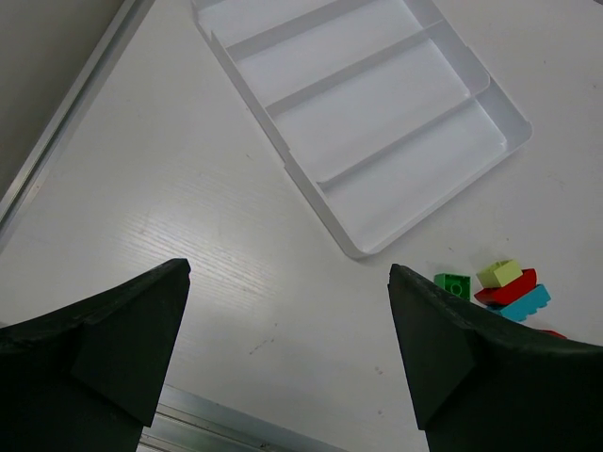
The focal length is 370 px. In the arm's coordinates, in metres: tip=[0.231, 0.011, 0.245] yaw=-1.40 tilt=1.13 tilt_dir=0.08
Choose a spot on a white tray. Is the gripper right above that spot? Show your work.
White tray: at (383, 117)
Spot straight below the gripper: (253, 299)
Error right in the image: about 0.148 m
Error up in the image: about 0.216 m
Image right, in the arm's axes = (cos(yaw), sin(yaw)) = (cos(-1.40), sin(-1.40)) = (0.170, -0.985)
Image up, in the arm's axes = (-sin(yaw), cos(yaw)) = (0.985, 0.170)
Move = error right * image right + error up * image up = 0.148 * (0.170, -0.985) + 0.216 * (0.985, 0.170) = (0.238, -0.109) m
Target = tip + move = (0.231, 0.011) + (0.238, -0.109) = (0.469, -0.098) m
Distance to move = sqrt(0.238^2 + (-0.109)^2) = 0.262 m
Lined up (within 0.02 m)? 0.262 >= 0.02, so no
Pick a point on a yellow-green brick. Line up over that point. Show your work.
Yellow-green brick: at (503, 272)
Spot straight below the gripper: (253, 299)
Error right in the image: about 0.267 m
Error up in the image: about 0.030 m
Image right, in the arm's axes = (cos(yaw), sin(yaw)) = (cos(-1.40), sin(-1.40)) = (0.170, -0.985)
Image up, in the arm's axes = (-sin(yaw), cos(yaw)) = (0.985, 0.170)
Move = error right * image right + error up * image up = 0.267 * (0.170, -0.985) + 0.030 * (0.985, 0.170) = (0.075, -0.258) m
Target = tip + move = (0.231, 0.011) + (0.075, -0.258) = (0.306, -0.247) m
Distance to move = sqrt(0.075^2 + (-0.258)^2) = 0.269 m
Lined up before the move (within 0.02 m)? 0.269 >= 0.02, so no
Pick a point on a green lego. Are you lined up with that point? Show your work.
Green lego: at (457, 284)
Spot straight below the gripper: (253, 299)
Error right in the image: about 0.217 m
Error up in the image: about 0.017 m
Image right, in the arm's axes = (cos(yaw), sin(yaw)) = (cos(-1.40), sin(-1.40)) = (0.170, -0.985)
Image up, in the arm's axes = (-sin(yaw), cos(yaw)) = (0.985, 0.170)
Move = error right * image right + error up * image up = 0.217 * (0.170, -0.985) + 0.017 * (0.985, 0.170) = (0.054, -0.211) m
Target = tip + move = (0.231, 0.011) + (0.054, -0.211) = (0.285, -0.200) m
Distance to move = sqrt(0.054^2 + (-0.211)^2) = 0.218 m
Lined up (within 0.02 m)? 0.218 >= 0.02, so no
